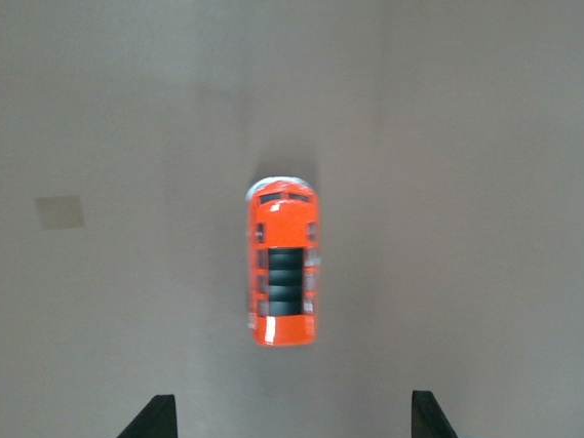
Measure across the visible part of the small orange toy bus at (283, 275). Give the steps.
Actual size ≈ 12.4 cm
Opposite edges: (282, 176), (285, 344)
Size in the image = sqrt((285 - 282)^2 + (344 - 176)^2) = 168 px
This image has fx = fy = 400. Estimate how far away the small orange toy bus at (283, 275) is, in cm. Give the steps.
Distance from the camera = focal length * actual size / size in the image = 400 * 12.4 / 168 = 29.5 cm
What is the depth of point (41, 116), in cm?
26.6
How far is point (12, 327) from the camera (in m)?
0.297
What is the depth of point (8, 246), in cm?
28.2
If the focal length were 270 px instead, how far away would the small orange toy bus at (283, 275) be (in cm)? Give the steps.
Distance from the camera = focal length * actual size / size in the image = 270 * 12.4 / 168 = 19.9 cm
